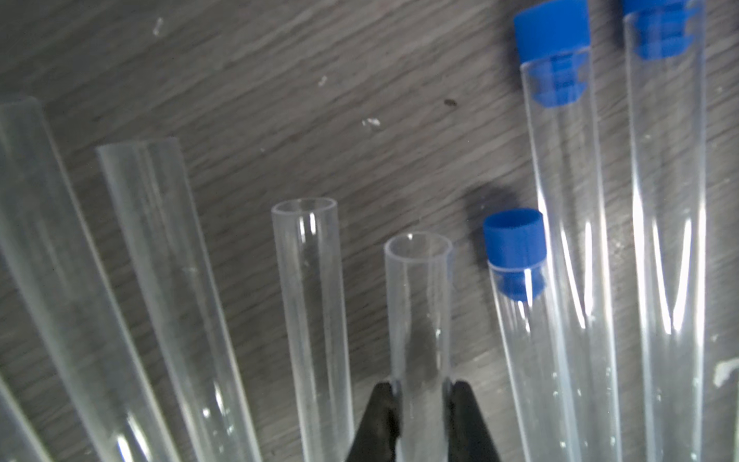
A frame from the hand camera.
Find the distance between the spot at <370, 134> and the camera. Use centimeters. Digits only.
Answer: 8.9
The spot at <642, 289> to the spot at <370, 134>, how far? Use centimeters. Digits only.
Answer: 8.9
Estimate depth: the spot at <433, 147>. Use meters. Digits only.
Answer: 0.089
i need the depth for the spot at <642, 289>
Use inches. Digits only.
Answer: 3.7
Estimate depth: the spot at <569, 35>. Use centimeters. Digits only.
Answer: 7.0
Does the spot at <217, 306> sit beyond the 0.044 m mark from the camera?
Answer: yes
